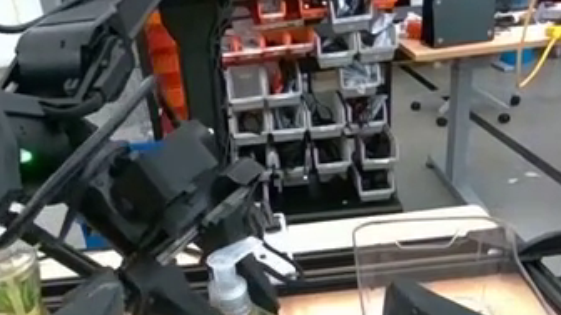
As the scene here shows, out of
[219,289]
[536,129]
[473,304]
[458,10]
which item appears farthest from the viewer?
[536,129]

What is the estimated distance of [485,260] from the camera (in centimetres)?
72.1

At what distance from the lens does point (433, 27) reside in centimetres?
224.9

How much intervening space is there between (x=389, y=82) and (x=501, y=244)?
171.1 centimetres

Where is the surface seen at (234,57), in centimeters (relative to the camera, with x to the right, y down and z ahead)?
(-19.7, -40.8, 225.1)

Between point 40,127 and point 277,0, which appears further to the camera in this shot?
point 277,0

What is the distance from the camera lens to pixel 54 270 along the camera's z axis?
0.751 meters

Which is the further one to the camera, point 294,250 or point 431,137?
point 431,137

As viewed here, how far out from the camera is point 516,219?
2.601m

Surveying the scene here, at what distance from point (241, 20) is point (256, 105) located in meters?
0.349

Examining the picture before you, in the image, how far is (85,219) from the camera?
0.331 m

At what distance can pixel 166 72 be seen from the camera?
2530 mm

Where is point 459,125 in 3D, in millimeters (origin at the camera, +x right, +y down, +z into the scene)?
(850, -144, 2784)

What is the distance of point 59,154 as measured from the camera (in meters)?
0.317

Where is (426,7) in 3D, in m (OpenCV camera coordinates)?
(0.553, -0.578, 2.263)

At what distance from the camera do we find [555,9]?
251.6 cm

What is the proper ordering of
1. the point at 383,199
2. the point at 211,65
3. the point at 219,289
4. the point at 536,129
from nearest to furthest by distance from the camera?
the point at 219,289
the point at 211,65
the point at 383,199
the point at 536,129

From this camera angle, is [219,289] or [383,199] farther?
[383,199]

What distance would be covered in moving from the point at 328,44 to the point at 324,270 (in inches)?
64.99

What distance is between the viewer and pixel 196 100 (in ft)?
1.995

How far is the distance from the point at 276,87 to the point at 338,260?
1.639 metres

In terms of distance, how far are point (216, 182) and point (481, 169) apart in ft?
9.801

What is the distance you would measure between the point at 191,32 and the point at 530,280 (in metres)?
0.504
